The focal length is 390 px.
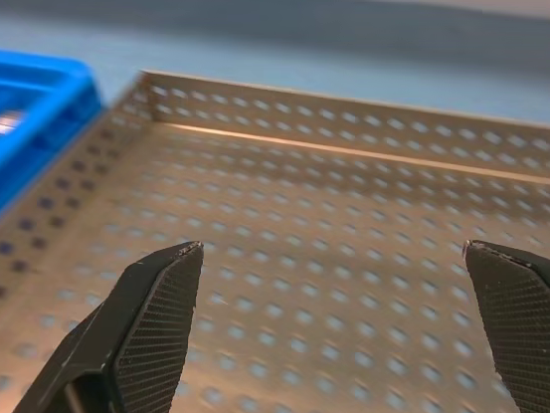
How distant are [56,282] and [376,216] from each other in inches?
7.34

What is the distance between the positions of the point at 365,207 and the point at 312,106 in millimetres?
78

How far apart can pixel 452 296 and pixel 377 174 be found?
3.84 inches

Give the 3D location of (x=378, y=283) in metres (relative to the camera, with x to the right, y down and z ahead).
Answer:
(0.056, 0.041, 0.211)

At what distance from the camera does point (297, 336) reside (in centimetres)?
19.0

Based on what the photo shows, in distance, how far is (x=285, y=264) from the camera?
0.22 m

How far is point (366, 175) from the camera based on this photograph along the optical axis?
27.0 centimetres

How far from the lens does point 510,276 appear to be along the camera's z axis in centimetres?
8.3

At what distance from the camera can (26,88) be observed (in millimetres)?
276

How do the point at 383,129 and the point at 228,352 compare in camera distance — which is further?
the point at 383,129

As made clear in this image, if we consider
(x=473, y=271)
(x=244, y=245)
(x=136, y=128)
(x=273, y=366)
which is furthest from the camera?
(x=136, y=128)

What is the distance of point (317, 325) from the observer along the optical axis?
0.19 m

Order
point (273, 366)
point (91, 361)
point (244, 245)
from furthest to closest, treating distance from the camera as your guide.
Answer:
1. point (244, 245)
2. point (273, 366)
3. point (91, 361)

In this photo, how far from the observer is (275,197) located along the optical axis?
25.6 centimetres

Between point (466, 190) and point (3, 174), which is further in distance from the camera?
point (466, 190)

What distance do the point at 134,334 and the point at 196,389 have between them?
126 millimetres

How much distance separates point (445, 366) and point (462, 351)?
0.01 m

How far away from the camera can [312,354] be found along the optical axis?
0.18 m

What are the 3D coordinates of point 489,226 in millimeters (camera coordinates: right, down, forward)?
(134, 12, 240)

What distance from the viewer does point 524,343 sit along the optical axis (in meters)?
0.08

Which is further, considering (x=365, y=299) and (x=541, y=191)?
(x=541, y=191)

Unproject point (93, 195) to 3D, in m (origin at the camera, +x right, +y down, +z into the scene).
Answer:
(-0.115, -0.007, 0.251)
